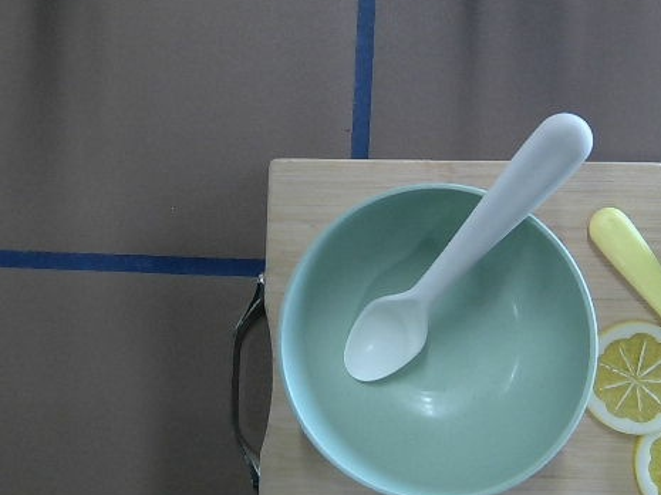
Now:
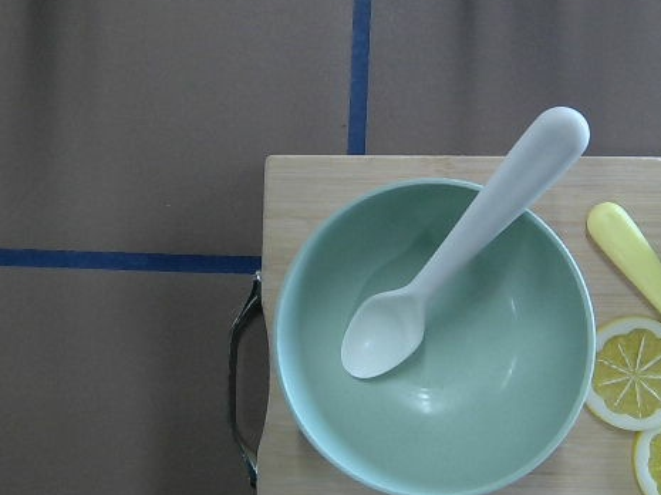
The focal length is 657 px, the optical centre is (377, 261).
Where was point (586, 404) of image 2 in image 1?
[588, 408]
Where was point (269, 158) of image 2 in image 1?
[273, 162]
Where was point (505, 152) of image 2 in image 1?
[508, 157]
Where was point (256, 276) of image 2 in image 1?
[260, 279]
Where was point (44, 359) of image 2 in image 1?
[48, 360]
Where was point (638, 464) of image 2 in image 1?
[639, 468]
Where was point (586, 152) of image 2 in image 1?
[589, 158]
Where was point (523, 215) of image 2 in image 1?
[526, 220]
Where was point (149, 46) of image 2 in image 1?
[155, 49]
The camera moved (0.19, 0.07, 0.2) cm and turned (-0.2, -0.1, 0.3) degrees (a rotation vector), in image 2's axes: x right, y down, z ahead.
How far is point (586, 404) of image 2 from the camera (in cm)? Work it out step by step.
Match in image 1: (588, 408)
Lens distortion: small
With the camera's turn undone = (588, 408) rotated by (0.2, 0.1, -0.3) degrees = (590, 405)
Disparity in x = 590 - 586 = 4 px, too small to triangulate
Depth ≈ 35.0 cm
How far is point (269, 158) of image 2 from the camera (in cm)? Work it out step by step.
Match in image 1: (273, 162)
Lens distortion: small
With the camera's turn undone = (273, 162) rotated by (0.2, 0.1, -0.3) degrees = (274, 160)
Disparity in x = 274 - 269 = 5 px, too small to triangulate
Depth ≈ 35.7 cm
